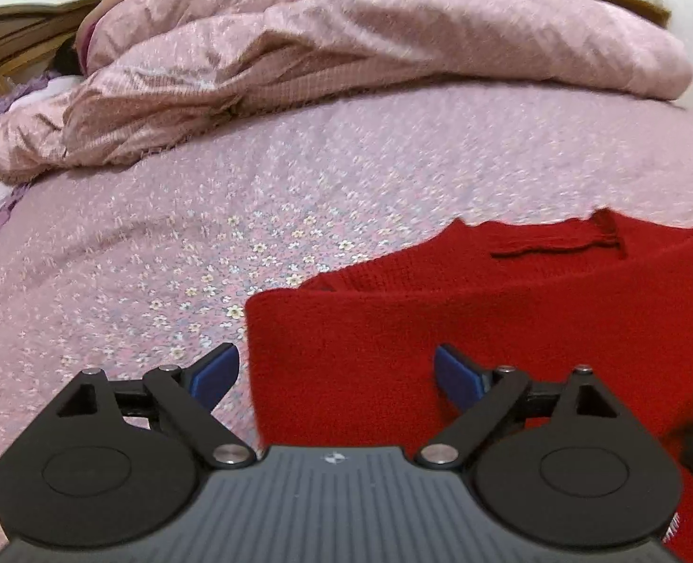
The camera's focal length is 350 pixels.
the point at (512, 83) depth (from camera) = 488 mm
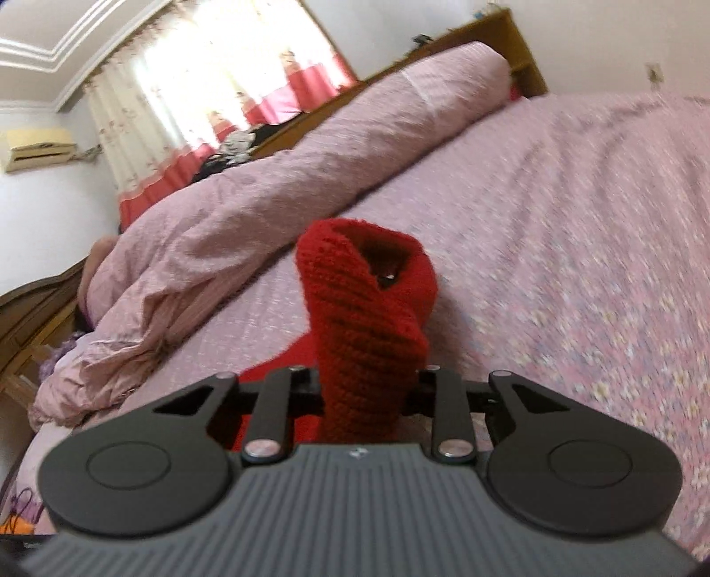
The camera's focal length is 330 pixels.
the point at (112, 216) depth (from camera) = 2187 mm
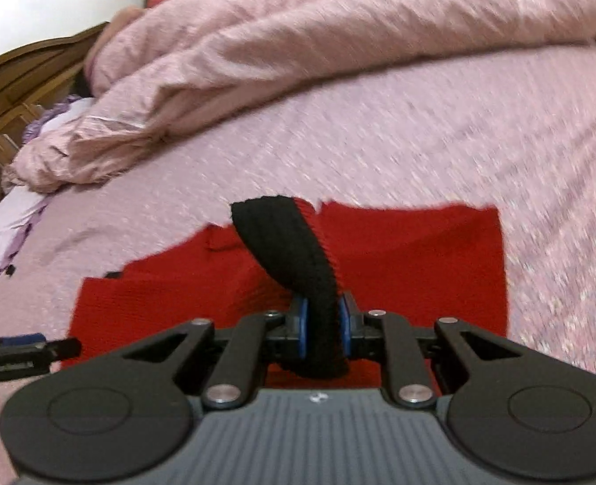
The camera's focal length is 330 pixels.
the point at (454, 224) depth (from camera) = 232 mm
